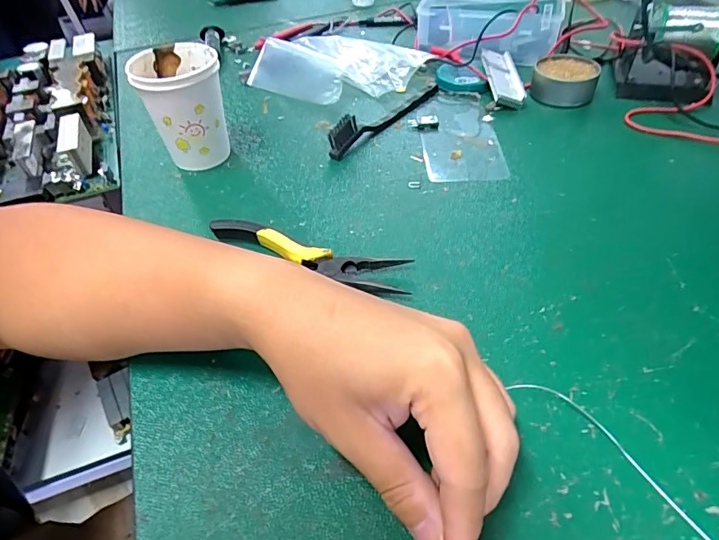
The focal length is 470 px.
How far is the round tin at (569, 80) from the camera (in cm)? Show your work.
Opposite edges: (530, 80), (598, 80)
True span across the view ≈ 7.1 cm
Span in pixels = 598 - 530 = 68 px
Depth = focal length × true span / span in pixels = 470 × 7.1 / 68 = 49.1 cm
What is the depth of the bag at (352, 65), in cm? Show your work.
Opposite edges: (257, 58), (433, 58)
True span across the view ≈ 20.5 cm
Span in pixels = 433 - 257 = 176 px
Depth = focal length × true span / span in pixels = 470 × 20.5 / 176 = 54.7 cm
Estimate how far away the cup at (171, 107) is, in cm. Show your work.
Opposite edges: (174, 43), (203, 171)
True span across the view ≈ 11.7 cm
Span in pixels = √((203 - 174)² + (171 - 43)²) = 131 px
Depth = focal length × true span / span in pixels = 470 × 11.7 / 131 = 42.0 cm
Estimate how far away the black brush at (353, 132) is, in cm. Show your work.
Opposite edges: (330, 157), (436, 84)
True span across the view ≈ 12.9 cm
Span in pixels = √((436 - 330)² + (157 - 84)²) = 129 px
Depth = focal length × true span / span in pixels = 470 × 12.9 / 129 = 47.0 cm
